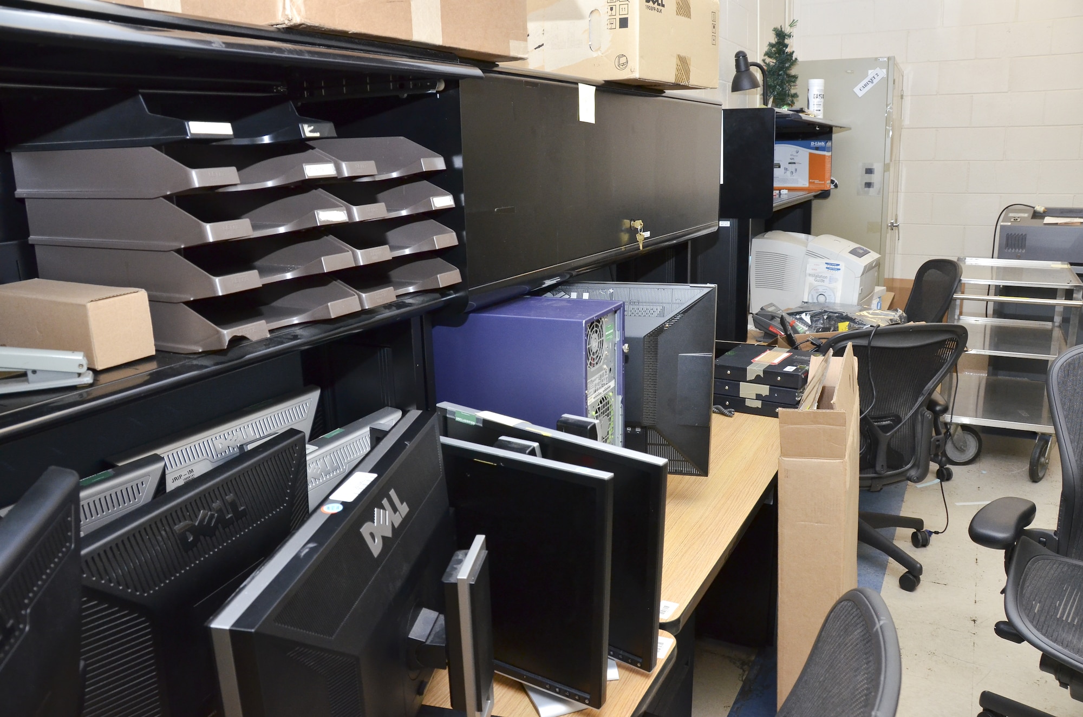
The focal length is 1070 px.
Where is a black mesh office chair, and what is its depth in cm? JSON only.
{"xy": [900, 419], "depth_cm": 326.3}
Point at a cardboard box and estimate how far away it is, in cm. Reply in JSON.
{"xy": [816, 514], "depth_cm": 226.2}
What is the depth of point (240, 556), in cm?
154.6
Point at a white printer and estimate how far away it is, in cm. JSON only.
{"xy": [809, 270], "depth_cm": 413.8}
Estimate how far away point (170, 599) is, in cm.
143.3
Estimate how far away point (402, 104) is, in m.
1.940
